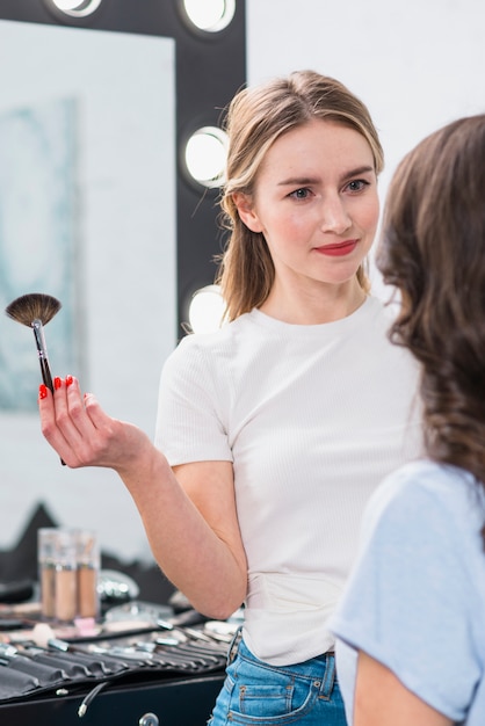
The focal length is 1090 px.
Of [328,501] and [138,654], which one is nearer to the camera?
[328,501]

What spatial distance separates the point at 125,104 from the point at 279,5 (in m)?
0.75

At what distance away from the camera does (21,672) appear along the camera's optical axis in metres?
1.52

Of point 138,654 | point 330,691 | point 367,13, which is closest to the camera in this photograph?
point 330,691

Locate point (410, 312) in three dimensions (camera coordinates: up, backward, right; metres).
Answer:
(0.04, -0.76, 0.12)

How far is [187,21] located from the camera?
2.24m

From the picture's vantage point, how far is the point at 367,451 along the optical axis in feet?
4.14

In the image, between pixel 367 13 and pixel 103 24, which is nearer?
pixel 103 24

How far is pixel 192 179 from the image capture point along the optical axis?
227 centimetres

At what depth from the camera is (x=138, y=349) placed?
2258mm

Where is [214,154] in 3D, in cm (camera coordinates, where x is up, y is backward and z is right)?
(43, -227, -6)

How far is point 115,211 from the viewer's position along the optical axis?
2.23 metres

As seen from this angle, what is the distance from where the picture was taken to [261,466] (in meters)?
1.29

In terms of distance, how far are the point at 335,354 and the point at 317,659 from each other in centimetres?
36

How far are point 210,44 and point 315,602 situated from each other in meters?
1.38

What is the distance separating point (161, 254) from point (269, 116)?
92 centimetres

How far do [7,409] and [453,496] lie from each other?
1.61 meters

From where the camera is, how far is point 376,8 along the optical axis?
2818 mm

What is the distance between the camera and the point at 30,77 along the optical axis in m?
2.18

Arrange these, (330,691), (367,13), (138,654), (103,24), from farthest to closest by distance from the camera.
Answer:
(367,13) > (103,24) > (138,654) > (330,691)

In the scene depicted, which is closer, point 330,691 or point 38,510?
point 330,691

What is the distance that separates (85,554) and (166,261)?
2.04 ft

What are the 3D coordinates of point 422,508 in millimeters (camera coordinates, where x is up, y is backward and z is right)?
(-92, -688, 114)
